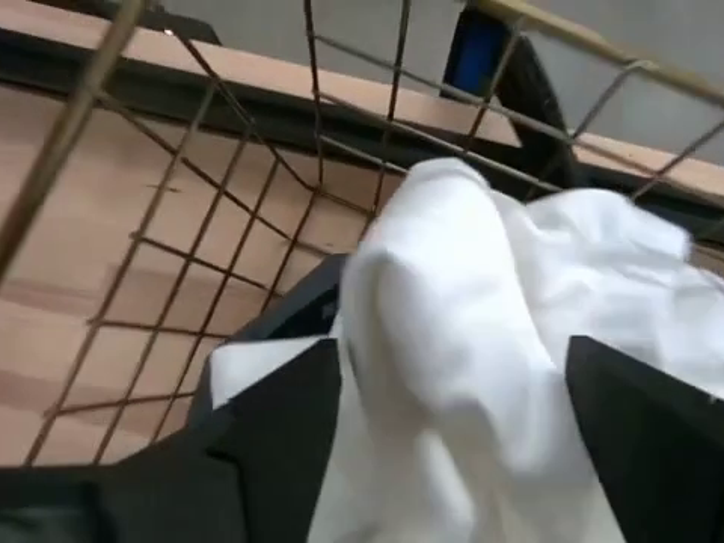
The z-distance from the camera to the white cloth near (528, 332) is 112 mm.
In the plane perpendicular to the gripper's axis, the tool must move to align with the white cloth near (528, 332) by 15 mm right and 3 mm up.
